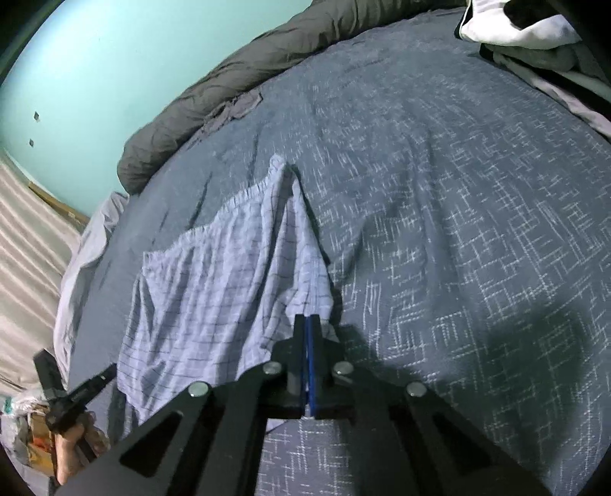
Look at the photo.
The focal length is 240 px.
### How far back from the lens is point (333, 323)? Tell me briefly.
Point (333, 323) sits about 0.143 metres away.

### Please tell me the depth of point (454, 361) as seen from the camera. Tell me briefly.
Roughly 0.092 metres.

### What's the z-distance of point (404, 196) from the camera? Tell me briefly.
It's about 0.157 metres away.

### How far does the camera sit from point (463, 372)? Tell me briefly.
Roughly 0.086 metres.

